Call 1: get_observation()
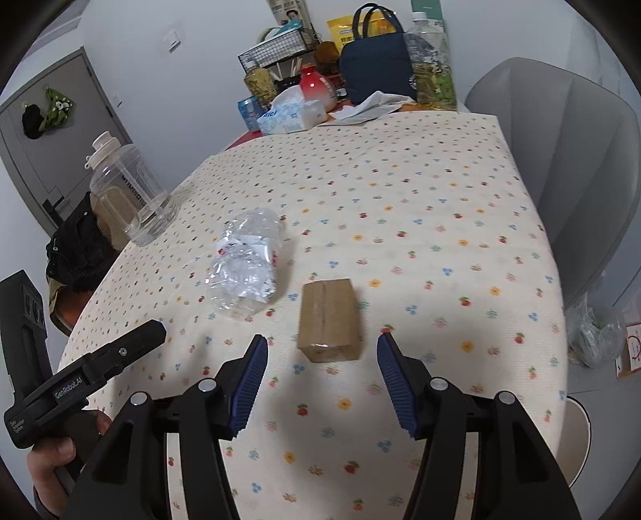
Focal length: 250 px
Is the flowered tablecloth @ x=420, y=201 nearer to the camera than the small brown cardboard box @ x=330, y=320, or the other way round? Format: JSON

{"result": "small brown cardboard box"}

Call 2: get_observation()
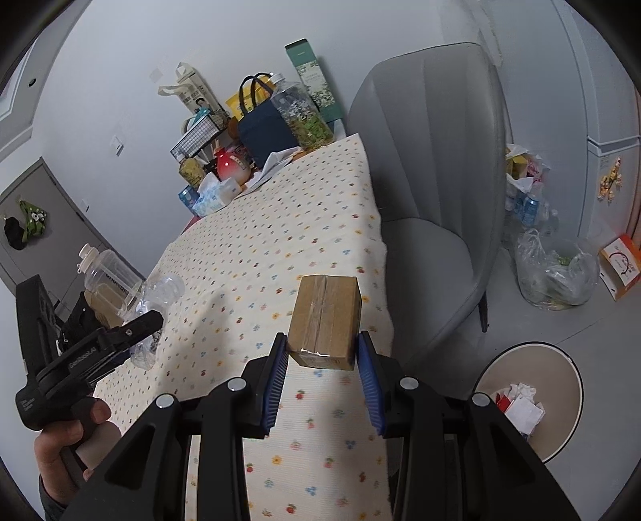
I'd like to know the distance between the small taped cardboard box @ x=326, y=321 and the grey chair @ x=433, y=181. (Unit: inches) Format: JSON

{"result_in": 22.5}

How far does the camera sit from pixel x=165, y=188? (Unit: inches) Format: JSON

{"result_in": 42.9}

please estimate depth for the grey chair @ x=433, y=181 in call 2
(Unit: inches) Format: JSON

{"result_in": 21.5}

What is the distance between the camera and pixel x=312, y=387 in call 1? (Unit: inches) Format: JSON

{"result_in": 5.6}

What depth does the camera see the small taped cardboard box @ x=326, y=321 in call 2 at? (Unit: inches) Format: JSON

{"result_in": 4.8}

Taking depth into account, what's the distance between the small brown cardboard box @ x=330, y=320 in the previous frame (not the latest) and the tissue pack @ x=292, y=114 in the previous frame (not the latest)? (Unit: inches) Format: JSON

{"result_in": 18.3}

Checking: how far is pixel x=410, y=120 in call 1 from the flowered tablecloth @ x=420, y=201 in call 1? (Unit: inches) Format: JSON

{"result_in": 10.0}

